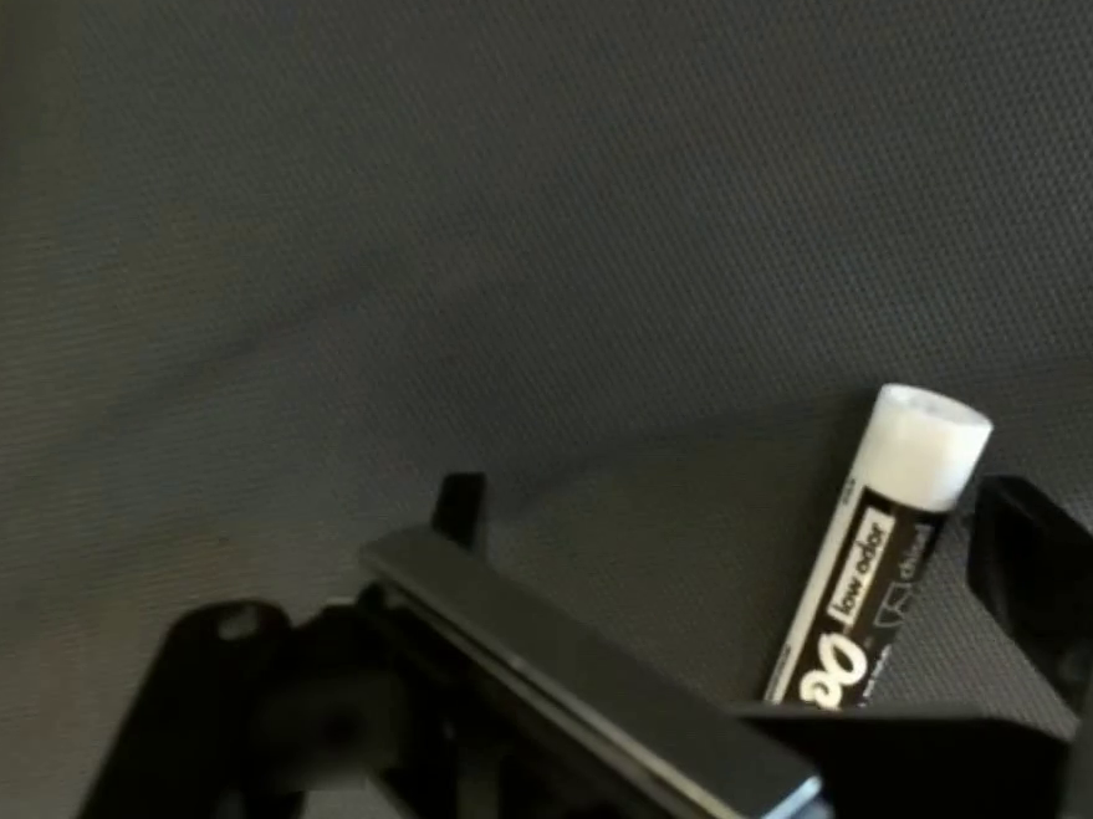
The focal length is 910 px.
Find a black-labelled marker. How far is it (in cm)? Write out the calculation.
Position in the image: (878, 564)
Endpoints: (823, 536), (920, 575)
Apparent span = √((920 − 823)² + (575 − 536)²) = 105 px
Actual span ≈ 1.8 cm
Depth = focal length × actual span ÷ apparent span = 910 × 1.8 ÷ 105 = 15.6 cm
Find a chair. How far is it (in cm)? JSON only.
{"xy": [507, 174], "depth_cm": 15.5}
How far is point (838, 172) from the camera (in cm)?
15.3
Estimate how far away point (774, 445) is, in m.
0.168
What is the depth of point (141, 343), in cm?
16.7
